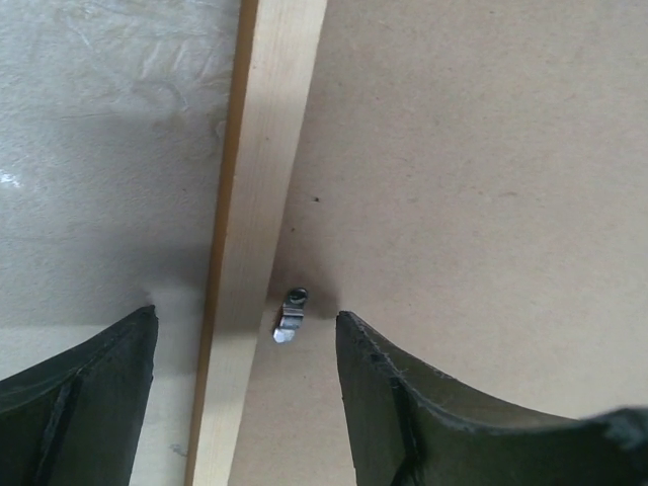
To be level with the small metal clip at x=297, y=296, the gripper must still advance 1.1 cm.
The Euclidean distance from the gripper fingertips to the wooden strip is 9.1 cm.
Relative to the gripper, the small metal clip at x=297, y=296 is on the right.
